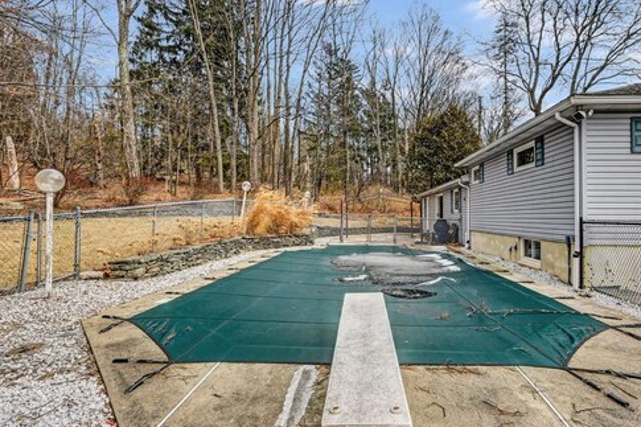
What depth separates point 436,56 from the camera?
2375 cm

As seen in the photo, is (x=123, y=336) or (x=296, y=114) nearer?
(x=123, y=336)

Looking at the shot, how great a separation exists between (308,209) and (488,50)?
39.9 feet

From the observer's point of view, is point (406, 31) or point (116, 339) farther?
point (406, 31)

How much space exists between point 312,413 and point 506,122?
936 inches

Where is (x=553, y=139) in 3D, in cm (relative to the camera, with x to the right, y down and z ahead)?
(441, -140, 647)

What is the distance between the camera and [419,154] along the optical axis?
18047mm

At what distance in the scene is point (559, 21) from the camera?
584 inches

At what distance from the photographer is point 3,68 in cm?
465

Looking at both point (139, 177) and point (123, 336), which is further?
point (139, 177)

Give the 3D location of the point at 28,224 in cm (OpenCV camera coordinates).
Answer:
(-398, 14, 534)

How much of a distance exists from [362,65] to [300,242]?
1899 centimetres

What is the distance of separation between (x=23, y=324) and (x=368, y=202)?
66.8 feet

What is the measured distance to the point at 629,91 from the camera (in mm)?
6005

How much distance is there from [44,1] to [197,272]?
4.56m

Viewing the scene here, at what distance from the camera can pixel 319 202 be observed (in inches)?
875

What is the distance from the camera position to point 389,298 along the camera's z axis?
14.9 ft

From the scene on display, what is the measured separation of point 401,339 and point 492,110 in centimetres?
2440

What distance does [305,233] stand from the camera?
38.0ft

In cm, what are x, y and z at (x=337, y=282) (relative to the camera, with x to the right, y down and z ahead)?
(29, 107, 565)

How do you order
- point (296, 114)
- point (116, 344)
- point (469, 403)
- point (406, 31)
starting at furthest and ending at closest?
point (406, 31) > point (296, 114) > point (116, 344) > point (469, 403)

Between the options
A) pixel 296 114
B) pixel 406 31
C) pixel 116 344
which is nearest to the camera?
pixel 116 344

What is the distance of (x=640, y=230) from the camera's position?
222 inches
